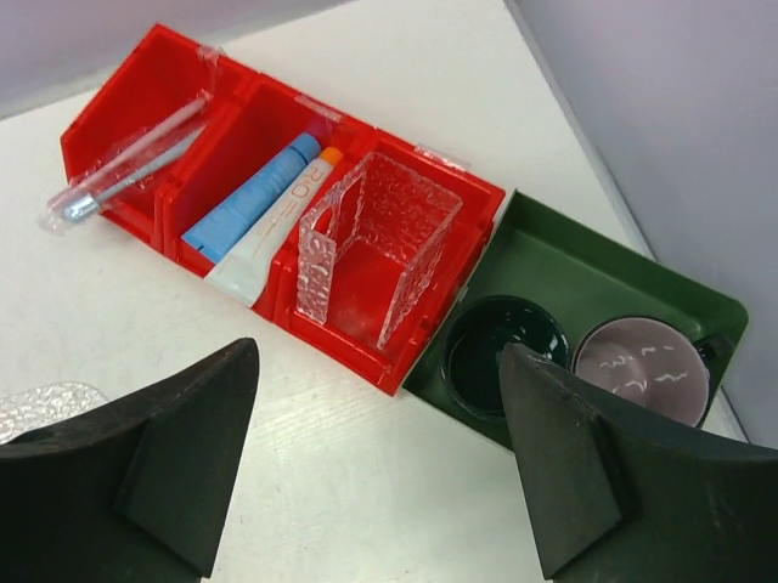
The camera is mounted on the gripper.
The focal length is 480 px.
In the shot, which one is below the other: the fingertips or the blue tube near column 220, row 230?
In the shot, the fingertips are below the blue tube near column 220, row 230.
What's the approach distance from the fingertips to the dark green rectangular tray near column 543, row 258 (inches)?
Estimated 8.7 in.
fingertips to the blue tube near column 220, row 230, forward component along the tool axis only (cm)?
22.8 cm from the fingertips.
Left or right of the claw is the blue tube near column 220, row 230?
The answer is left.
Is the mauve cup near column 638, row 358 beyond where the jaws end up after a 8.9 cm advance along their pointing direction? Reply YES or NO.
YES
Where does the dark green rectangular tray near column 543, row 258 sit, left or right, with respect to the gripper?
Easy: right.
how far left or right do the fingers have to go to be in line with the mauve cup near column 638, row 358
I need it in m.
Close to 0.208 m right.
